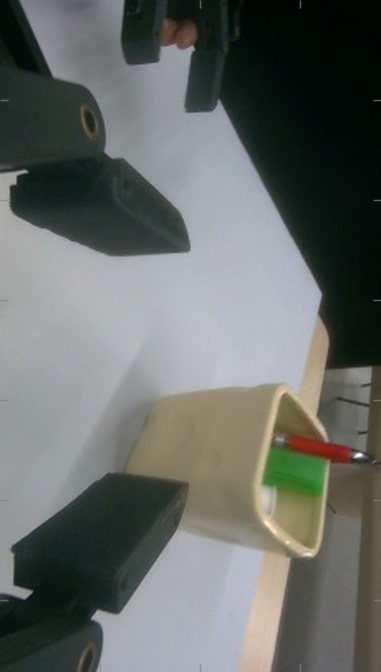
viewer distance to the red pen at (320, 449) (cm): 23.7
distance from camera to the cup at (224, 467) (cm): 19.4
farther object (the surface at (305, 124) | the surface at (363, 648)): surface at (363, 648)
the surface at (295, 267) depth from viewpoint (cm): 54.2
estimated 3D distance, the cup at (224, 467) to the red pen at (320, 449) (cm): 8.0
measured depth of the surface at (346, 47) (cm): 87.4
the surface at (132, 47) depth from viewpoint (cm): 19.9
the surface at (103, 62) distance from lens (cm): 30.5
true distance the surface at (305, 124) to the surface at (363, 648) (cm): 172.1
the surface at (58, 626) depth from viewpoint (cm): 6.1
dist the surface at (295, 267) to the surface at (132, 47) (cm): 39.8
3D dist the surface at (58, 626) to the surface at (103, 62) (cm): 37.9
